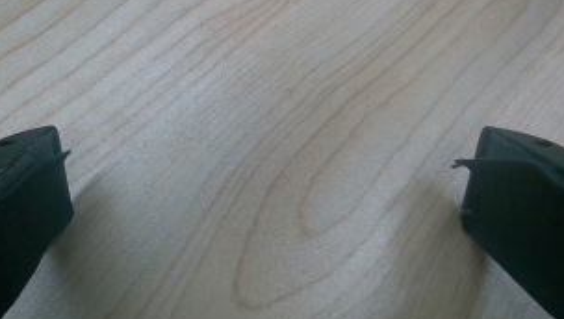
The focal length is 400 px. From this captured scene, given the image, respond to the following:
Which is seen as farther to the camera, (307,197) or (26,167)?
(307,197)

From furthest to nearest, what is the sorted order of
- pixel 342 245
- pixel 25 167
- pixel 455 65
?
1. pixel 455 65
2. pixel 342 245
3. pixel 25 167

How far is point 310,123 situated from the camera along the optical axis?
4.14 inches

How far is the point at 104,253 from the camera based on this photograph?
88mm

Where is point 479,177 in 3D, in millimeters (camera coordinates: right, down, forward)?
(39, 3, 85)

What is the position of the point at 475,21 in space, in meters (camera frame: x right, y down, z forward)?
(0.056, -0.040, 0.123)

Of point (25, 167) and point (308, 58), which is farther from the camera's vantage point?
point (308, 58)

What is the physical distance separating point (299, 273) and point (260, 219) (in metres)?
0.015

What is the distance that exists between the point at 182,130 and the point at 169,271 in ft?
0.114

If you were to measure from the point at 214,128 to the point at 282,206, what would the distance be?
0.086ft

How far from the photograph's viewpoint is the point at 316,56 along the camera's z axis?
11.3 centimetres

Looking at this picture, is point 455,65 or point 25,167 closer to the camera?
point 25,167

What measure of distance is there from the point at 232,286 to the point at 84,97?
0.203 feet

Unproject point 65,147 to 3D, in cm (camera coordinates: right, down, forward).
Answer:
(-5.4, -0.3, 9.6)

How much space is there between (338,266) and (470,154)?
0.147 feet

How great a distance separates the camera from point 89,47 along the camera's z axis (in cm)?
10.6

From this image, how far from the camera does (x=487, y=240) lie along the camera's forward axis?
0.086 meters

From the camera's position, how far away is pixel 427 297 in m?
0.092

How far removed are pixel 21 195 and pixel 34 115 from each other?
0.141 feet

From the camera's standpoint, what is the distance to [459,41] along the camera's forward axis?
12.0 centimetres

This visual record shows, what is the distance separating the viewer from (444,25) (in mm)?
121

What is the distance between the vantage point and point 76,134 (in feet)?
0.319

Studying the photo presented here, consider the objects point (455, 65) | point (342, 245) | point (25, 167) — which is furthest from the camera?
point (455, 65)
